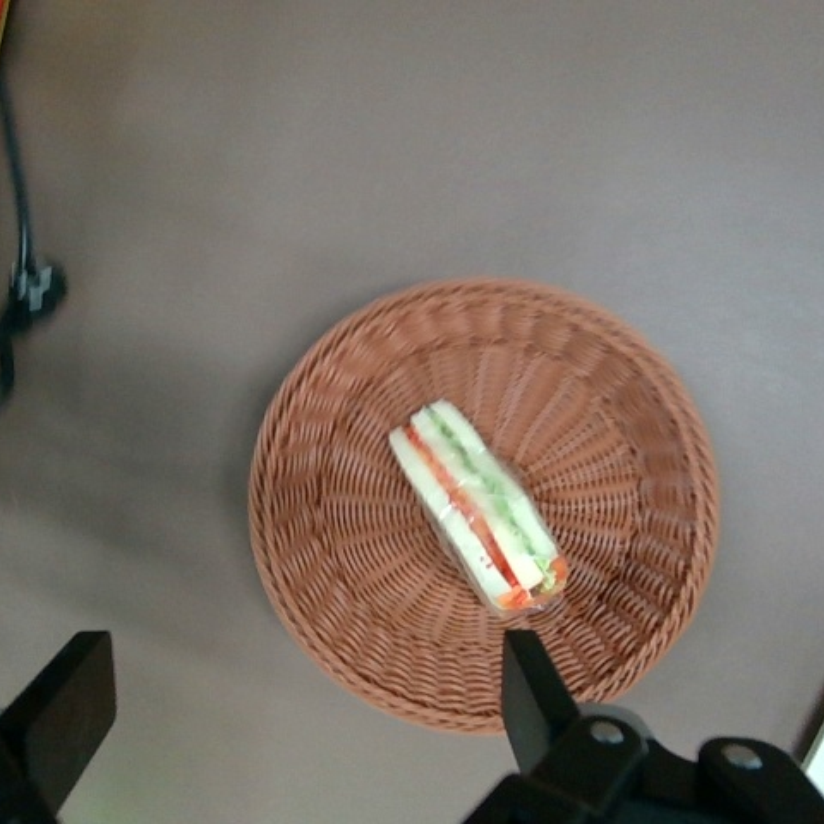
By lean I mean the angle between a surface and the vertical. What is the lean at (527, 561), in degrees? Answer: 66°.
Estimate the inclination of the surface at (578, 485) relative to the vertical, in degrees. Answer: 81°.
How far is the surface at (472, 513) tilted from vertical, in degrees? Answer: 47°.
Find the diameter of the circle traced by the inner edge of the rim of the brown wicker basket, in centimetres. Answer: 27.5 centimetres.
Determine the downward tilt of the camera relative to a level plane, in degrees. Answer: 81°.
